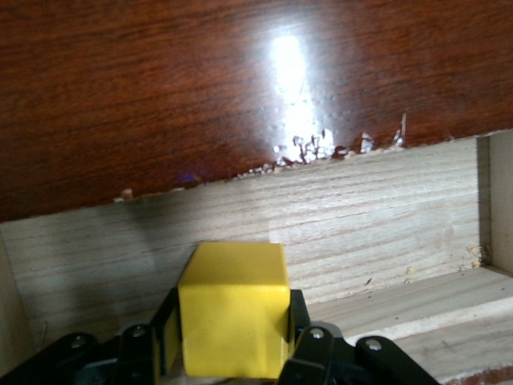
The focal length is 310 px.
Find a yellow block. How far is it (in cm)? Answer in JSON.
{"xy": [234, 292], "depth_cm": 13.4}
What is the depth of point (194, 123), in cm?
9.6
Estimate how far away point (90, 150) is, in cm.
9.2
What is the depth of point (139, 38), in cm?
9.1
